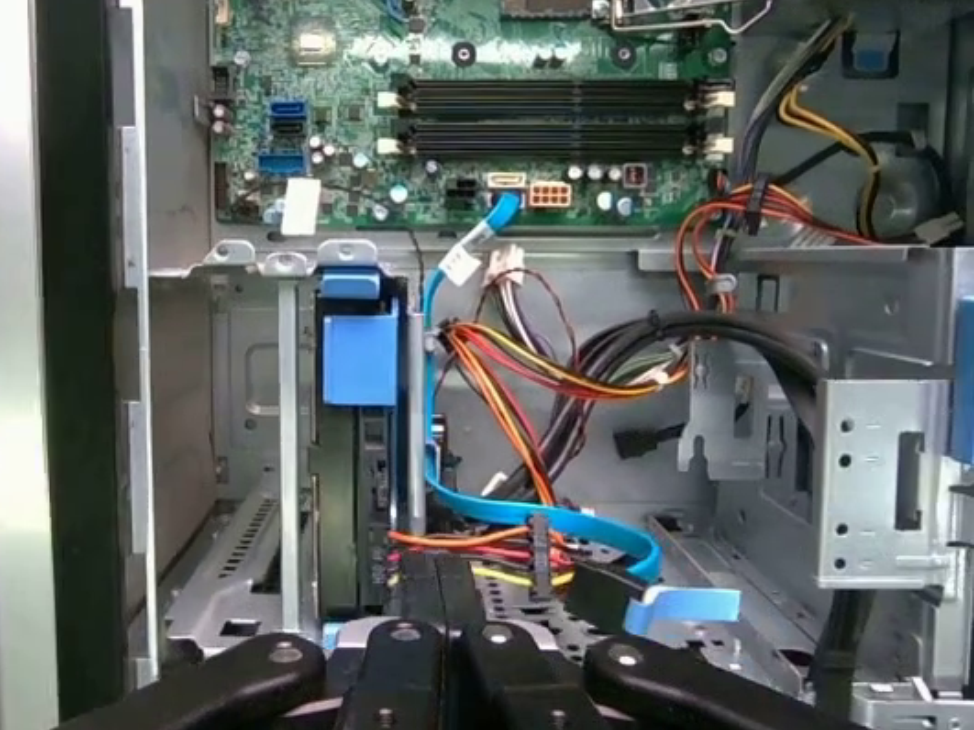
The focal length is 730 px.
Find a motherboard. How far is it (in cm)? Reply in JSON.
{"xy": [420, 54], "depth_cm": 34.0}
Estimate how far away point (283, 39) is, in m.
0.343
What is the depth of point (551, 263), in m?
0.356
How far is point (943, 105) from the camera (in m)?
0.343
